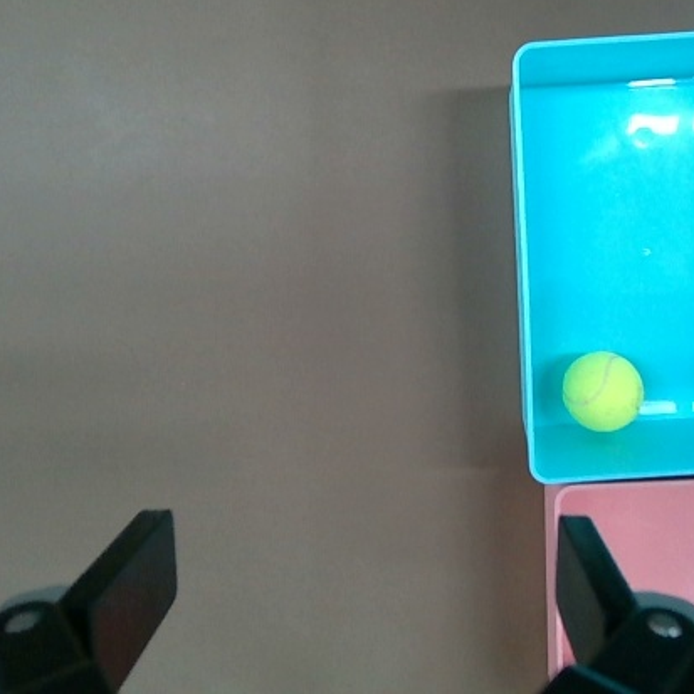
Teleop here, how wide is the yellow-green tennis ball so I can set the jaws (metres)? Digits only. 0.063
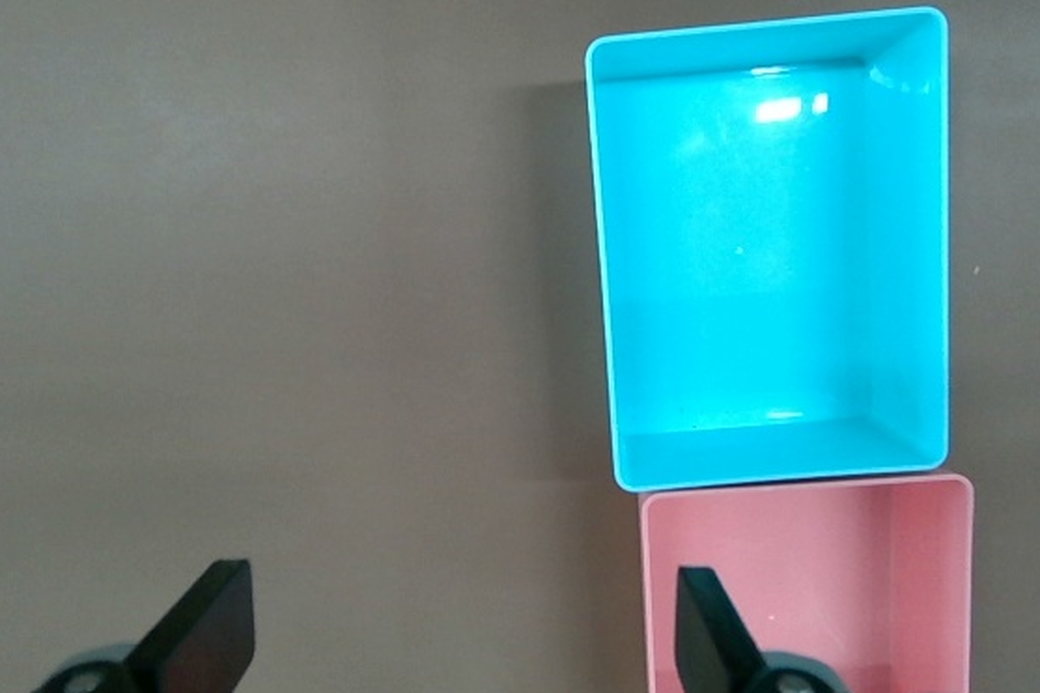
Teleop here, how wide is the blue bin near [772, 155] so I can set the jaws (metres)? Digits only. 0.252
